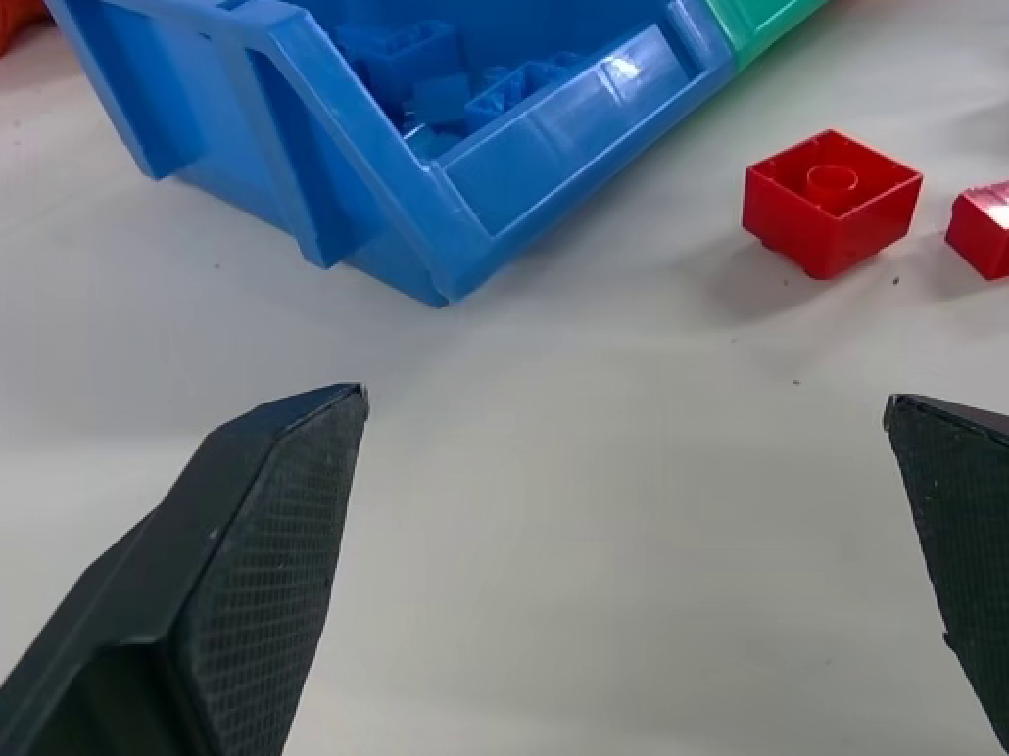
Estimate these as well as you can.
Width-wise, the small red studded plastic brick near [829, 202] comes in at 1.7 inches.
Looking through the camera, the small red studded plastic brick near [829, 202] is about 7.9 inches away.
